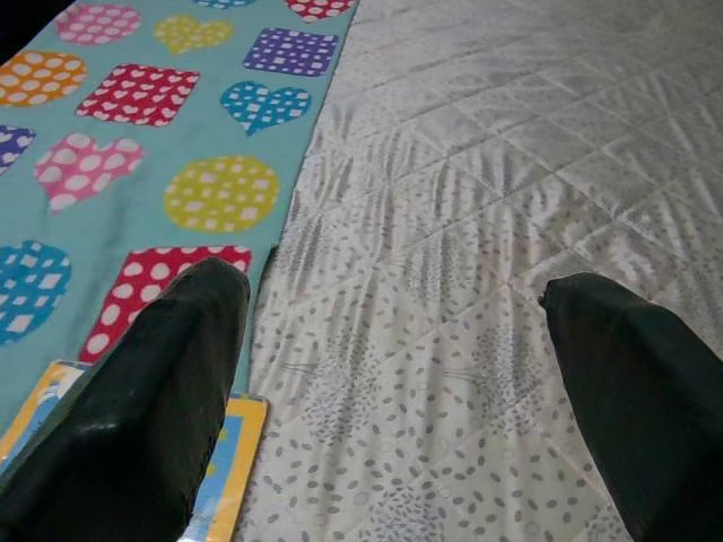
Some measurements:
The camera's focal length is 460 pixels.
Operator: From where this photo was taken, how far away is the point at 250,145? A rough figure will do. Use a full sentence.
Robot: From the lens, the point at 250,145 is about 60 centimeters away.
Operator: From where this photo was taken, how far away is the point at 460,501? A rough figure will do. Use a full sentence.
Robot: From the lens, the point at 460,501 is about 35 centimeters away.
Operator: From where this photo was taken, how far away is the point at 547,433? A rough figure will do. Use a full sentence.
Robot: From the lens, the point at 547,433 is about 39 centimeters away.
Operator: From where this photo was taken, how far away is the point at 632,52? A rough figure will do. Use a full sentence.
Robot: From the lens, the point at 632,52 is about 84 centimeters away.
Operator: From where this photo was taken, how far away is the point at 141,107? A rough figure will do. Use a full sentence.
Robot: From the lens, the point at 141,107 is about 63 centimeters away.
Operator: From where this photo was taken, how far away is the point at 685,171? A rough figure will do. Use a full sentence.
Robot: From the lens, the point at 685,171 is about 62 centimeters away.
